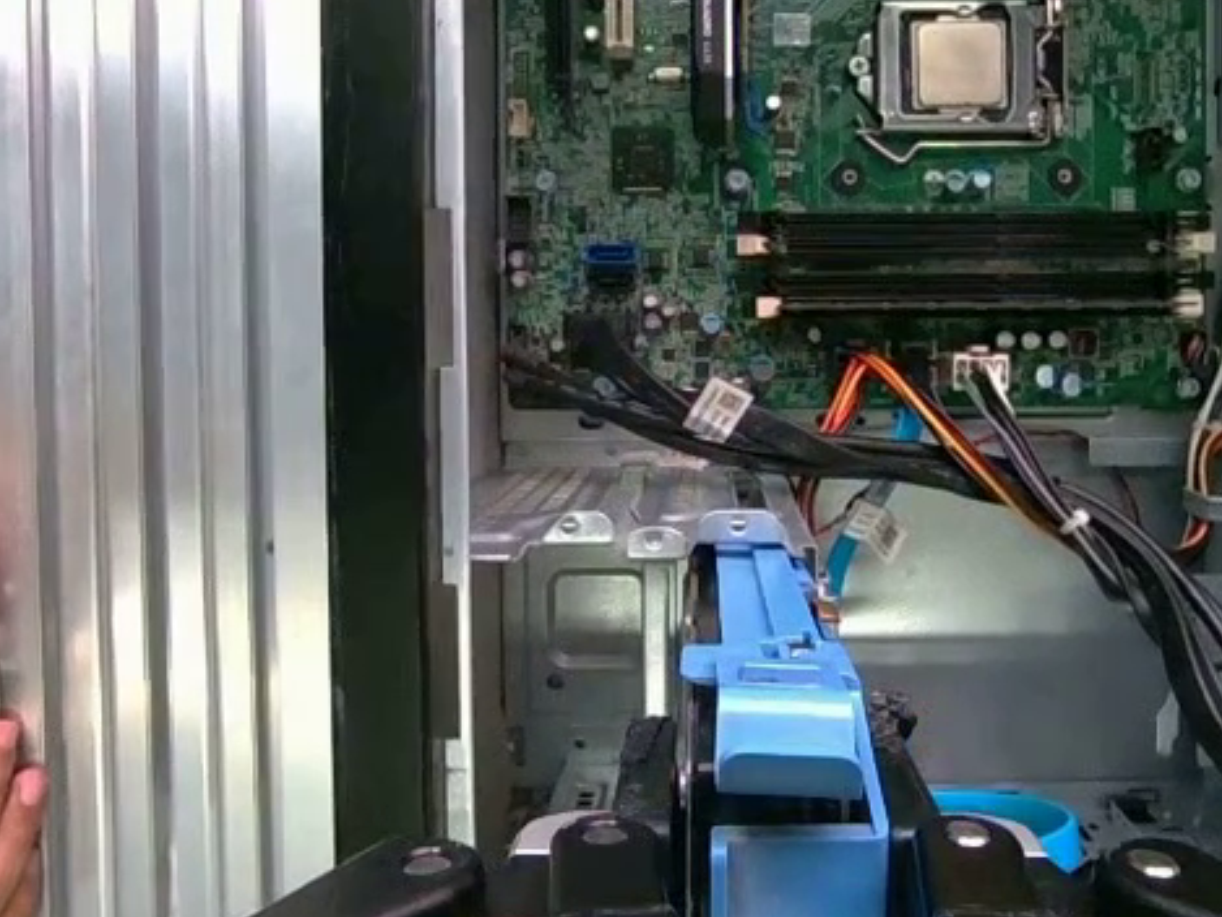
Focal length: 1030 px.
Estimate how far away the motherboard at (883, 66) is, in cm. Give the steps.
Actual size: about 24.3 cm
Edge pixels: (504, 66), (1207, 66)
Size in the image = 1207 - 504 = 703 px
Distance = focal length * actual size / size in the image = 1030 * 24.3 / 703 = 35.6 cm
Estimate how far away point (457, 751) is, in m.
0.209
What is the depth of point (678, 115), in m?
0.354
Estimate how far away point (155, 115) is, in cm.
37.6
